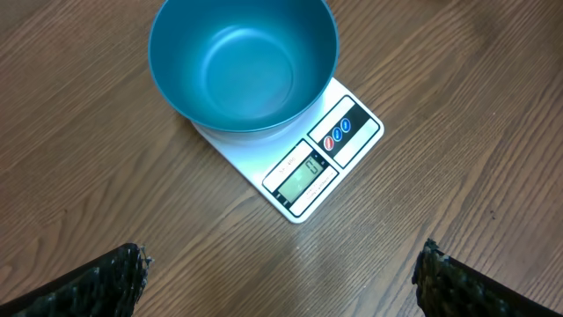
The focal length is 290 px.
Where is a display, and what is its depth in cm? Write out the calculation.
Pixel: (310, 170)
Endpoints: (284, 196), (317, 162)
Apparent span = sqrt((317 - 284)**2 + (196 - 162)**2) = 47 px
True span ~ 5.1 cm
Distance from the camera = focal length * true span / apparent span = 290 * 5.1 / 47 = 31.5 cm
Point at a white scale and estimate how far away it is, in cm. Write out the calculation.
Pixel: (296, 158)
Endpoints: (245, 176), (338, 82)
Apparent span = sqrt((338 - 245)**2 + (176 - 82)**2) = 132 px
True span ~ 14.9 cm
Distance from the camera = focal length * true span / apparent span = 290 * 14.9 / 132 = 32.7 cm
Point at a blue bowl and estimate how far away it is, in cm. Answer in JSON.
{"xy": [243, 53], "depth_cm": 31.3}
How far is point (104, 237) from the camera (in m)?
0.307
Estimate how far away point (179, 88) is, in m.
0.276
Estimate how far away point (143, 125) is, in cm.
33.7
